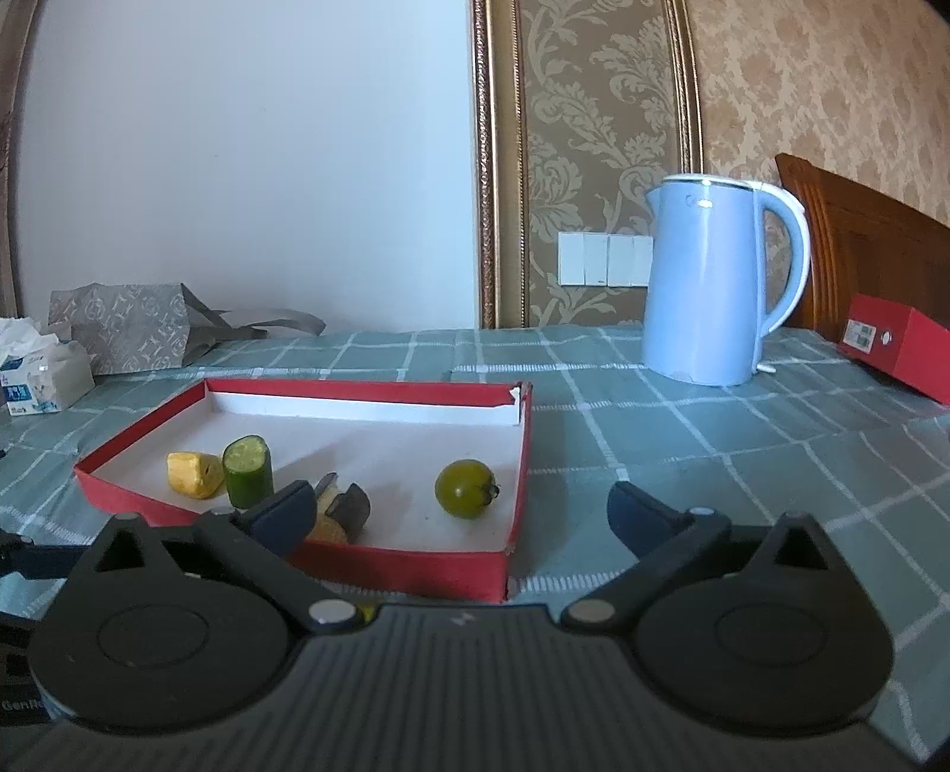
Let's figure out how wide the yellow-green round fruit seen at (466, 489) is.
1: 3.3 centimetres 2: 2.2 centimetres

1

